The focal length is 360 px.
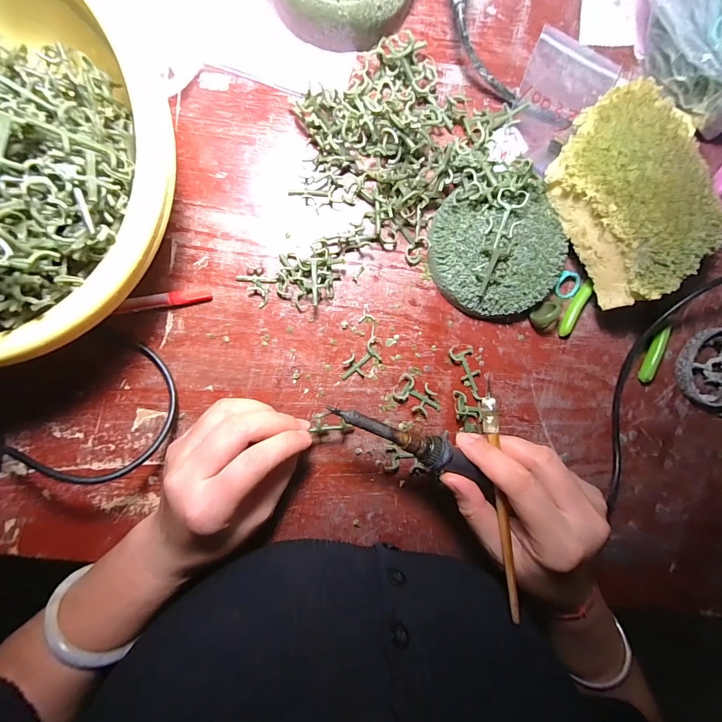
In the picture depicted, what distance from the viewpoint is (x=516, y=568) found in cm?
23.4

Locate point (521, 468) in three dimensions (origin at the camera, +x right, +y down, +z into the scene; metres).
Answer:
(0.096, 0.065, 0.216)

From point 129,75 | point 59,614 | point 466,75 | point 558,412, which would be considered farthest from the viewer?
point 558,412

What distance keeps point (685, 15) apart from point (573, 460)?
1.097 ft

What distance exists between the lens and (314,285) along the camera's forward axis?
25.9cm

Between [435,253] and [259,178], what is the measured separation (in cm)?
14.2

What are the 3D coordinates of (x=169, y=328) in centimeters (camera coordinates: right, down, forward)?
(-14.4, -2.5, 26.9)

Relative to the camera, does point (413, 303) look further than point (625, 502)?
No

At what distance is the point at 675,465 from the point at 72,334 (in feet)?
1.581

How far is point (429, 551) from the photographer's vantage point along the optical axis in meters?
0.311

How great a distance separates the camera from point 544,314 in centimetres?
28.6

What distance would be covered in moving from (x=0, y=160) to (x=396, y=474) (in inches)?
11.80

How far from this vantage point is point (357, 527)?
30.2cm

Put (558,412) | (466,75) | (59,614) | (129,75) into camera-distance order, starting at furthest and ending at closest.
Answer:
(558,412) → (466,75) → (59,614) → (129,75)

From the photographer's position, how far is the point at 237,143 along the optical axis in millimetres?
261

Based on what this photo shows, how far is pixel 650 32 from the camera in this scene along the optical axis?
275 millimetres

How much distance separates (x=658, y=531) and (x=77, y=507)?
0.504 m

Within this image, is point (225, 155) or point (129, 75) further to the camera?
point (225, 155)

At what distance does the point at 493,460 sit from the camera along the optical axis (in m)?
0.226

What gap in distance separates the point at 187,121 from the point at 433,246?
0.198 meters

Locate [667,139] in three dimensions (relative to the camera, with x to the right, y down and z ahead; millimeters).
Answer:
(211, -153, 247)

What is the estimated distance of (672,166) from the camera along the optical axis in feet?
0.802

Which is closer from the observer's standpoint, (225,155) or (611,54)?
(225,155)
